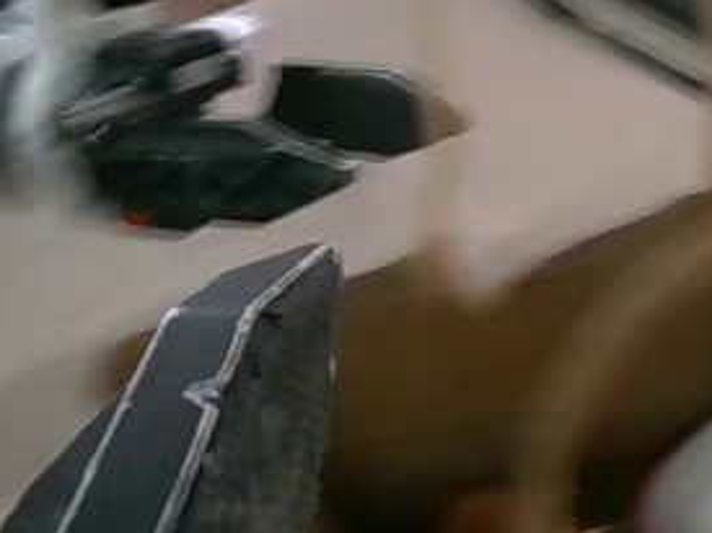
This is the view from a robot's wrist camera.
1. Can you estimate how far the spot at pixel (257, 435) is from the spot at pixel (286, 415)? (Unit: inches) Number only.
0.3
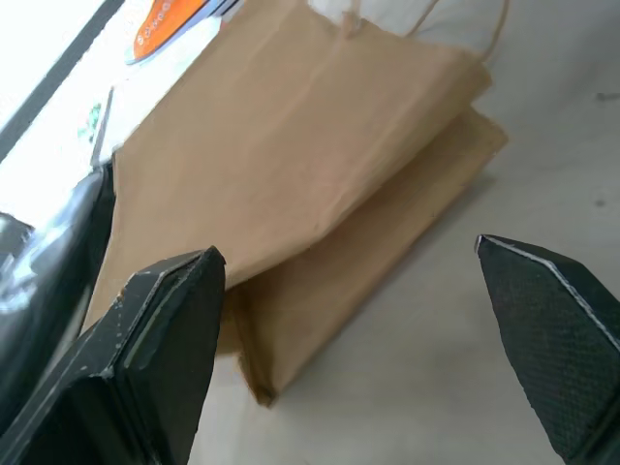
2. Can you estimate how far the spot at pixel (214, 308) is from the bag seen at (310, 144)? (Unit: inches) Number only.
3.2
